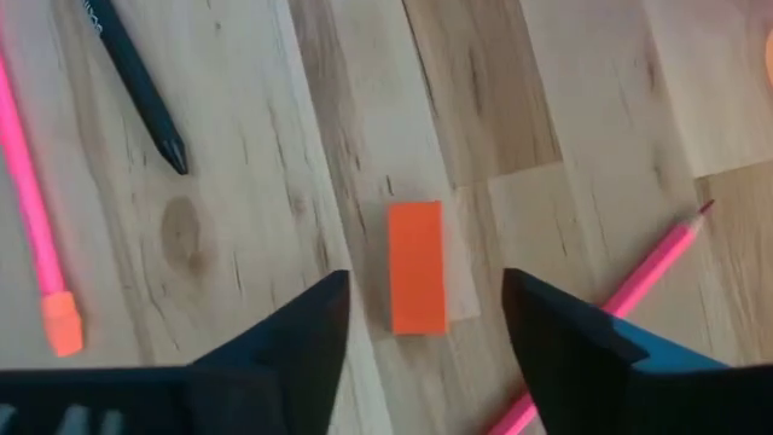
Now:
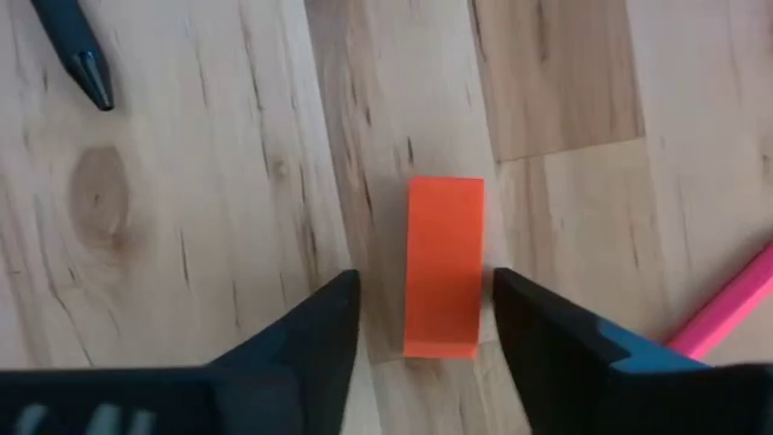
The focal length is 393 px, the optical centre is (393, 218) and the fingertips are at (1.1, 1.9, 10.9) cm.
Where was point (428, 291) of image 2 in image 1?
[407, 285]
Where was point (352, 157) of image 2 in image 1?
[348, 193]
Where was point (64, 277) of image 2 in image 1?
[158, 289]
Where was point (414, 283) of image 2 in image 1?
[396, 279]
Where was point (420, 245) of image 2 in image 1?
[399, 252]
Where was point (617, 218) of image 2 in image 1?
[547, 220]
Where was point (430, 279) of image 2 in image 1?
[408, 276]
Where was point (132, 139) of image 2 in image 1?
[199, 192]
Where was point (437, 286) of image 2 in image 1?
[411, 278]
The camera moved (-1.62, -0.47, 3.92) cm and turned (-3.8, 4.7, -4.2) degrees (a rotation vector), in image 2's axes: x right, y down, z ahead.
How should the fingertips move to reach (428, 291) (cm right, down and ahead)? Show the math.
Same point in image 1: (407, 285)
Lens distortion: small
With the camera's turn undone = (407, 285) rotated by (3.8, -4.7, 4.2) degrees = (371, 258)
Disparity in x = 371 - 428 = -57 px
Pixels from centre = 371 - 393 = -22 px
Depth = (focal length × move right - pixels from centre × move ahead) / disparity = (393 × (-1.62) - (-22) × 3.92) / (-57) = (-636.66 - (-86.24)) / (-57) = -550.42 / (-57) = 9.7 cm
Right of the camera = (x - centre x) × depth / focal length = (428 - 393) × 9.7 / 393 = 0.9 cm
Down from the camera = (y - centre y) × depth / focal length = (291 - 218) × 9.7 / 393 = 1.8 cm
From the fingertips = (right, down, depth) - fingertips = (0.9, 1.8, 9.7) - (1.1, 1.9, 10.9) = (-0.2, -0.1, -1.2) cm
Is that point where the fingertips would close? yes
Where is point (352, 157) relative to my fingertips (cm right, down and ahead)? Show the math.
Same point in image 1: (348, 193)
Lens distortion: small
With the camera's turn undone = (348, 193) rotated by (3.8, -4.7, 4.2) degrees = (318, 162)
Disparity in x = 318 - 352 = -34 px
Pixels from centre = 318 - 393 = -75 px
Depth = (focal length × move right - pixels from centre × move ahead) / disparity = (393 × (-1.62) - (-75) × 3.92) / (-34) = (-636.66 - (-294)) / (-34) = -342.66 / (-34) = 10.1 cm
Right of the camera = (x - centre x) × depth / focal length = (352 - 393) × 10.1 / 393 = -1.1 cm
Down from the camera = (y - centre y) × depth / focal length = (157 - 218) × 10.1 / 393 = -1.6 cm
From the fingertips = (right, down, depth) - fingertips = (-1.1, -1.6, 10.1) - (1.1, 1.9, 10.9) = (-2.2, -3.5, -0.8) cm
Is that point where the fingertips would close? no
